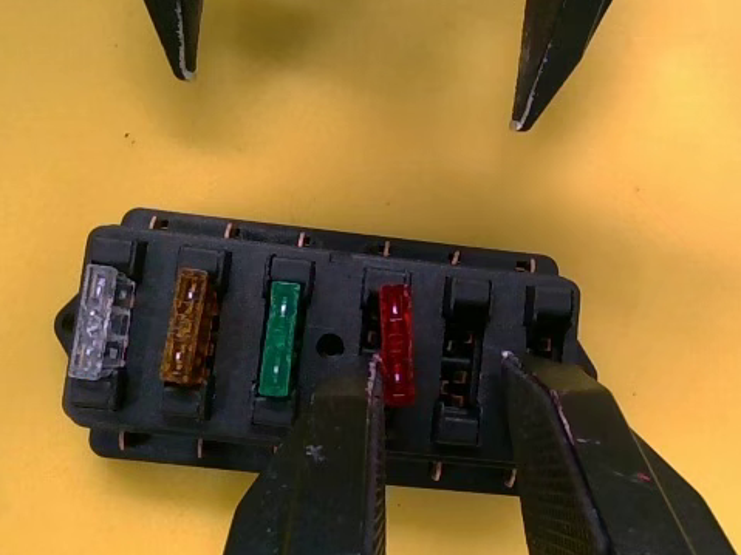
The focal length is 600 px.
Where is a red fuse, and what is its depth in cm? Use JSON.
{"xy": [395, 342], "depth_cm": 10.4}
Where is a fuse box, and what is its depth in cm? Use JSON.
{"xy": [144, 416], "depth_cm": 10.3}
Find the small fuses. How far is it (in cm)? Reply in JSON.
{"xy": [280, 339], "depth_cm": 10.2}
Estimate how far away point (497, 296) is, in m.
0.11
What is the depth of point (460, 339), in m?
0.11
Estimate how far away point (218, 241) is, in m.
0.11
